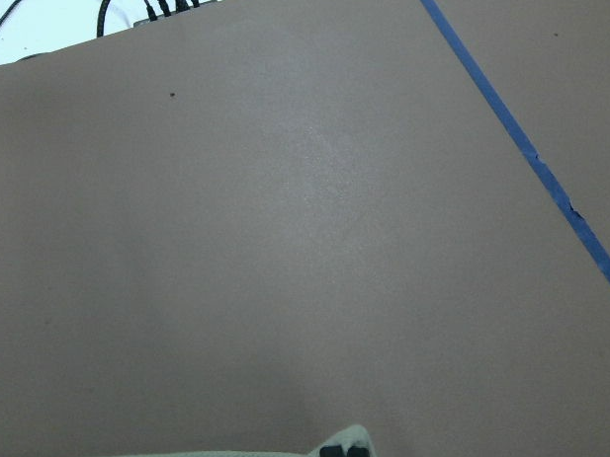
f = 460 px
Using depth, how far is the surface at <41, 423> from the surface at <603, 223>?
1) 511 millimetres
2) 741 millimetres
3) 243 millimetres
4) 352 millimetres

4

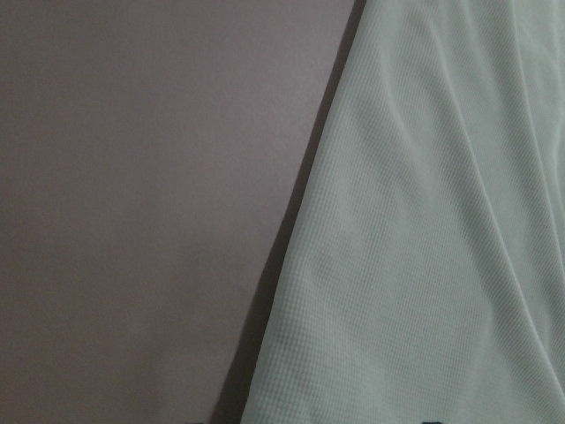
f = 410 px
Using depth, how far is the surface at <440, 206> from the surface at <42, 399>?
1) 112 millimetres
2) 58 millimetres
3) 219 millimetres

3

